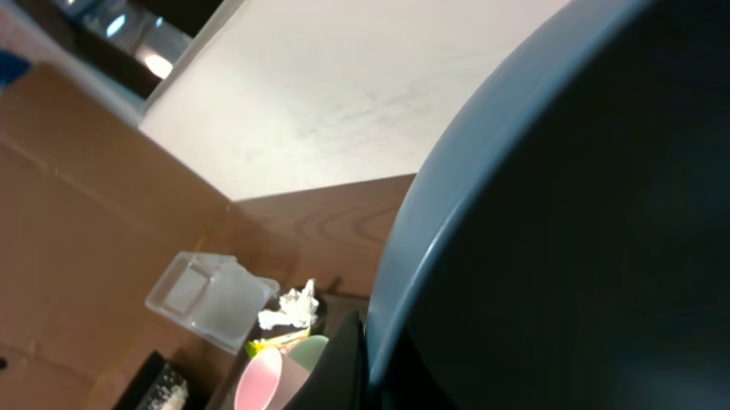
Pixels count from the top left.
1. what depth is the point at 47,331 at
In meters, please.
The point at 47,331 lies at roughly 0.922 meters from the camera.
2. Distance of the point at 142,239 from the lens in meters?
Measured from the camera, the point at 142,239 is 1.068 meters away.
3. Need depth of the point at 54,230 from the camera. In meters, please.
In camera coordinates, the point at 54,230 has a depth of 0.939 meters.
